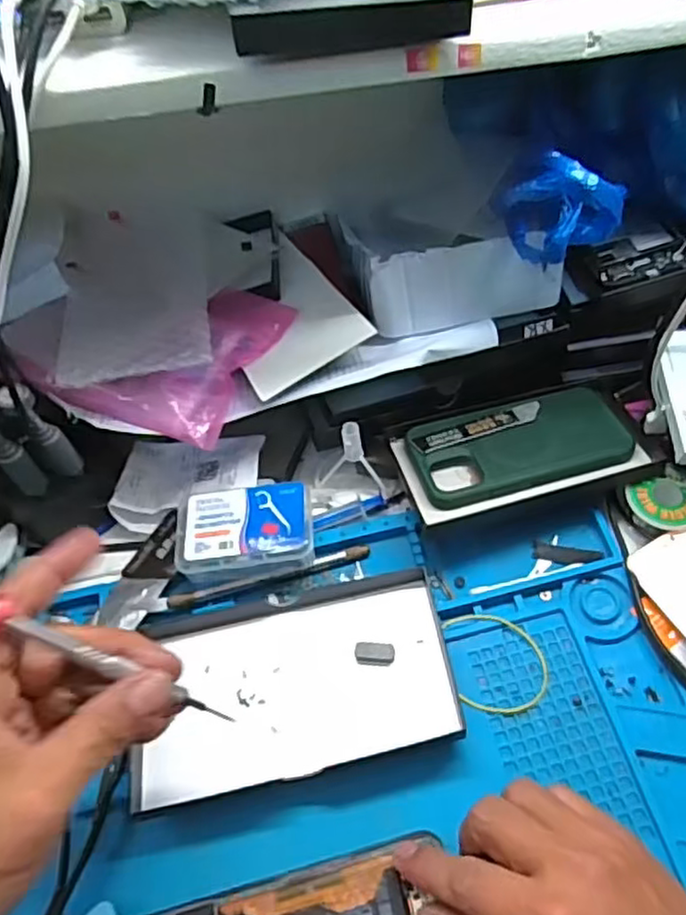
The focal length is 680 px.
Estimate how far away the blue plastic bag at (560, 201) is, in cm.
39.4
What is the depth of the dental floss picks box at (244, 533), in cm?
43.9
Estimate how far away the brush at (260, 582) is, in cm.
43.8
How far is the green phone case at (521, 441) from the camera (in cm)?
46.7
